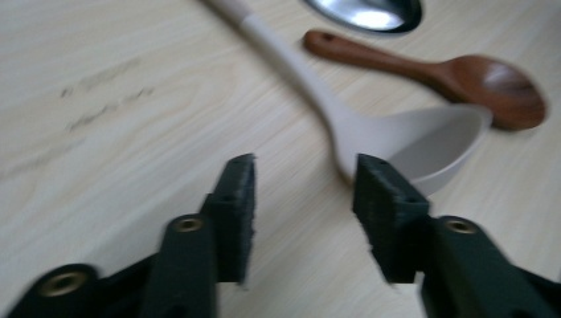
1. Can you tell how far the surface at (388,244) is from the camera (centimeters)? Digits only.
7.6
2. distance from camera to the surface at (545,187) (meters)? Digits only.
0.218
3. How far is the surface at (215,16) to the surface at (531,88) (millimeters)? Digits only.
277
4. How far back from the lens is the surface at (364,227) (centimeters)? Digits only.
9.3
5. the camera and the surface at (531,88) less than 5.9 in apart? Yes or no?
No.
